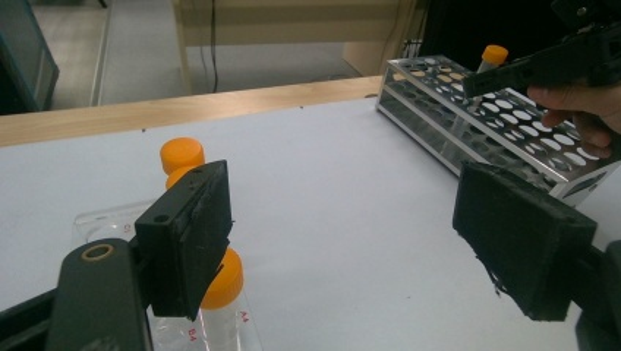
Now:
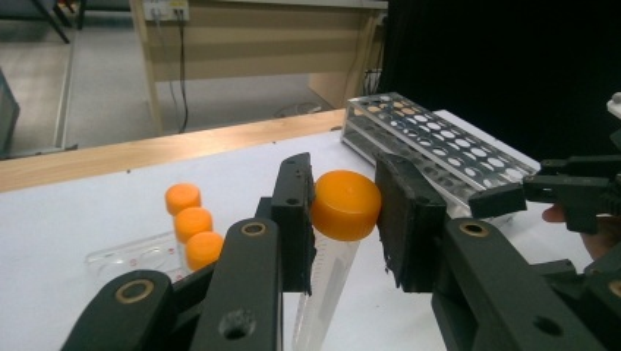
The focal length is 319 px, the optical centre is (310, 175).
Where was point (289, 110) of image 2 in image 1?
[320, 81]
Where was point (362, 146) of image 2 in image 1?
[399, 115]
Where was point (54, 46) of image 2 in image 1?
[93, 10]
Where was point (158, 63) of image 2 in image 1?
[190, 27]
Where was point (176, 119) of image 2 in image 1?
[206, 85]
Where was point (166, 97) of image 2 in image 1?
[196, 63]
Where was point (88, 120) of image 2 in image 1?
[122, 84]
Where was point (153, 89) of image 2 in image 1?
[183, 55]
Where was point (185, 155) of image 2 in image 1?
[205, 117]
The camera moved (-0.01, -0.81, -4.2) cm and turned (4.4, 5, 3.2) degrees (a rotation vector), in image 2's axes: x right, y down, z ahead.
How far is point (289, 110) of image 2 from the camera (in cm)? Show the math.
In image 1: (320, 81)
Lens distortion: small
With the camera's turn undone = (320, 81) rotated by (-4.4, -5, -3.2) degrees = (288, 107)
Shift in y = 107 - 110 = -3 px, too small to triangulate
Depth ≈ 212.9 cm
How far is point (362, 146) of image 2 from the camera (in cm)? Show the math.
In image 1: (399, 115)
Lens distortion: small
With the camera's turn undone = (399, 115) rotated by (-4.4, -5, -3.2) degrees = (366, 137)
Shift in y = 137 - 146 = -9 px, too small to triangulate
Depth ≈ 47.1 cm
